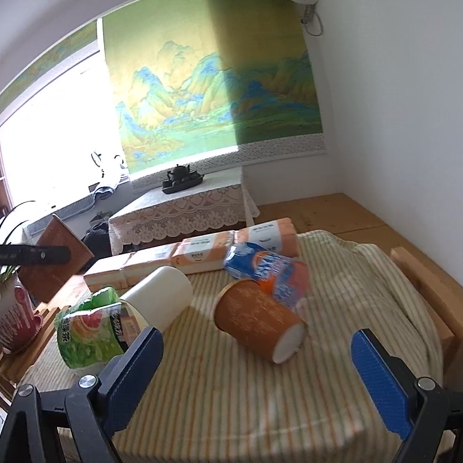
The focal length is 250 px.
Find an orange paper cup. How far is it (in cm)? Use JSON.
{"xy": [259, 324], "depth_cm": 23.8}
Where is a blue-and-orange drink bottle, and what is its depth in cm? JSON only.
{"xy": [267, 271], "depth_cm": 31.3}
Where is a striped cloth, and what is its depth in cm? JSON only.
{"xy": [235, 393], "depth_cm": 22.5}
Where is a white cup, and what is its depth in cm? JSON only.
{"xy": [158, 300], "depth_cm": 30.5}
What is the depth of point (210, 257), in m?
0.437
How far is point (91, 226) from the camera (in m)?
1.600
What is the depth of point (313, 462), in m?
0.163
